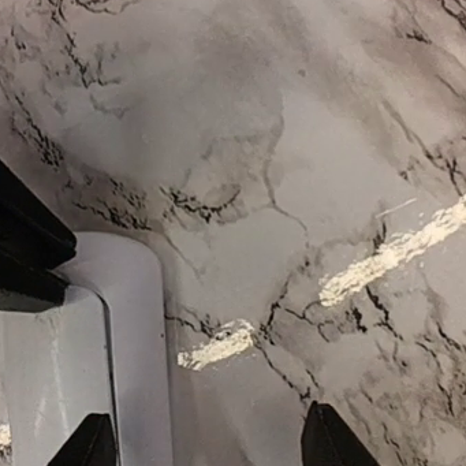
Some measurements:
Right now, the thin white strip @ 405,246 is 6.9 cm from the gripper tips.
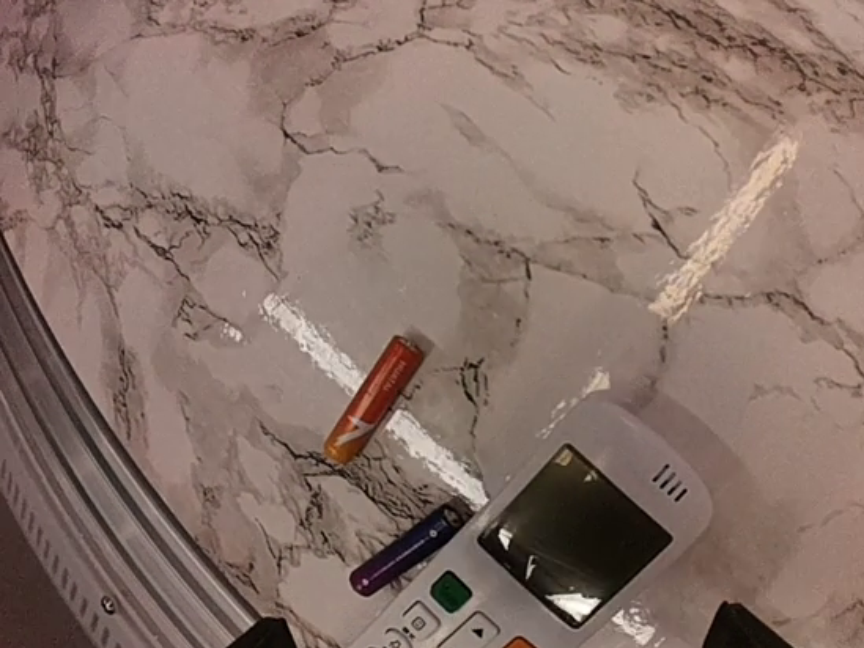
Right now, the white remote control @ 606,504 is 4.7 cm from the gripper tips.
